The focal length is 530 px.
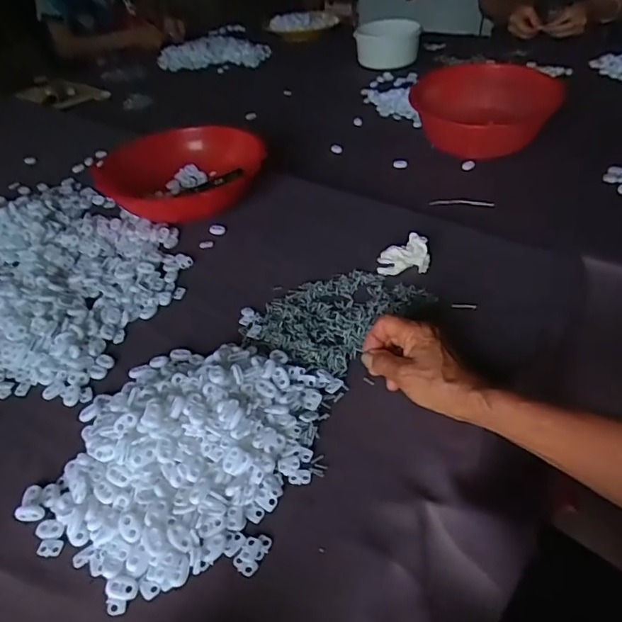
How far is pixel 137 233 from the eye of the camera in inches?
29.06

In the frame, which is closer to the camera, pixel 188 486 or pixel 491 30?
pixel 188 486

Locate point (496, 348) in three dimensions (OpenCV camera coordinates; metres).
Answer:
(0.207, 0.042, 0.590)

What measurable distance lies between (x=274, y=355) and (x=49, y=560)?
0.833 ft

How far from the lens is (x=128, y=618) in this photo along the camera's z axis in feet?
1.22

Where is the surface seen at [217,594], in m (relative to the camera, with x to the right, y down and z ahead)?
(-0.067, 0.203, 0.380)

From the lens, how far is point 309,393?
507mm

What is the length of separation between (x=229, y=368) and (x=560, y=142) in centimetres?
65.8

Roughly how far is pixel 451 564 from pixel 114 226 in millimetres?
610

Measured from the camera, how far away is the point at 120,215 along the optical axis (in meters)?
0.79

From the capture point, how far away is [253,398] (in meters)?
0.49

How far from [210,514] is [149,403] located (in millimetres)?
113

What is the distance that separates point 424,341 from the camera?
0.47m

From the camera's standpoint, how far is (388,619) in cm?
37.9

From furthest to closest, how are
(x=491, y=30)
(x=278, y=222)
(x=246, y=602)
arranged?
(x=491, y=30) → (x=278, y=222) → (x=246, y=602)

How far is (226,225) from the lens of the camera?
75.1 centimetres

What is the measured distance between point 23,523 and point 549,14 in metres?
1.44

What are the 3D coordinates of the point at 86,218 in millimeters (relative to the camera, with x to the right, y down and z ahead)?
(-337, -139, 796)

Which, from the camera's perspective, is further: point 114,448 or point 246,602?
point 114,448

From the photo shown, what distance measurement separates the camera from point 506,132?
786 mm

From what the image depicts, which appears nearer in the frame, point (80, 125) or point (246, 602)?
point (246, 602)

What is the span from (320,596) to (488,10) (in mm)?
1557

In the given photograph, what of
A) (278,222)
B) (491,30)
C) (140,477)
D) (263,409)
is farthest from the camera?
(491,30)
